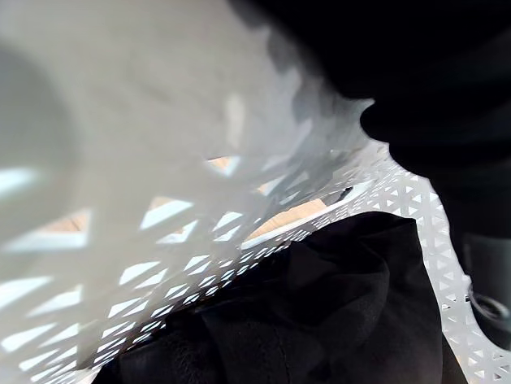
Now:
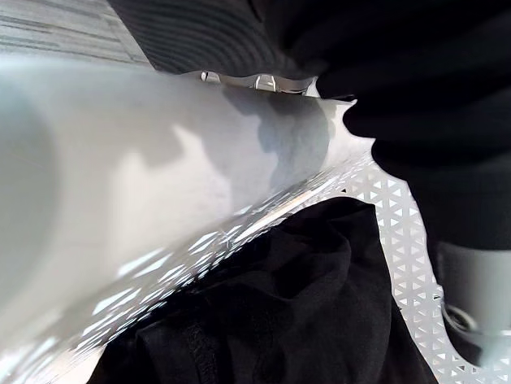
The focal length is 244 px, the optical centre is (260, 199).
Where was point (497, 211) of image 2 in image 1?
out of view
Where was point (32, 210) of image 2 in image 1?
out of view
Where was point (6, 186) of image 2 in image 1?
out of view
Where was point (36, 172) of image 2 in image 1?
out of view
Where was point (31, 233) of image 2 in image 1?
out of view
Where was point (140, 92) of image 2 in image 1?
out of view
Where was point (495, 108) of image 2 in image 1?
on the gripper
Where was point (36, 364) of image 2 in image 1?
out of view
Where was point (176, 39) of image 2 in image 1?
out of view
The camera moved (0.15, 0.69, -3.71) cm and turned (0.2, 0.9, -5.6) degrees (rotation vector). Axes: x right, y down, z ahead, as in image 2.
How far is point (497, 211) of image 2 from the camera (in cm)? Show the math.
Same point in image 1: out of view, so can't triangulate
Depth ~ 4.4 cm
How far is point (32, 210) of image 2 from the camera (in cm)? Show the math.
Same point in image 1: out of view, so can't triangulate
Depth ~ 4.3 cm
